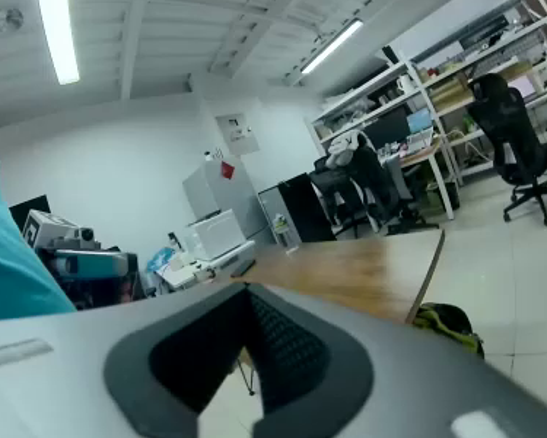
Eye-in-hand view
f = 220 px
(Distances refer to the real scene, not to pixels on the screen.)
* **distance between the spot at pixel (x=110, y=336) and the spot at pixel (x=237, y=288):** 58 mm.
* **distance between the spot at pixel (x=305, y=336) and the spot at pixel (x=251, y=292):** 37 mm.
* **distance between the spot at pixel (x=111, y=342) and the spot at pixel (x=213, y=313):** 40 mm.
* **distance from camera to the spot at pixel (x=110, y=336):** 55 mm.
* **distance camera to the spot at pixel (x=285, y=368):** 89 mm.
* **the spot at pixel (x=237, y=288) depth from viewpoint:** 104 mm.
* **the spot at pixel (x=111, y=342) vs the spot at pixel (x=251, y=292) closest:** The spot at pixel (x=111, y=342).
* **the spot at pixel (x=305, y=336) distance from lens:** 75 mm.
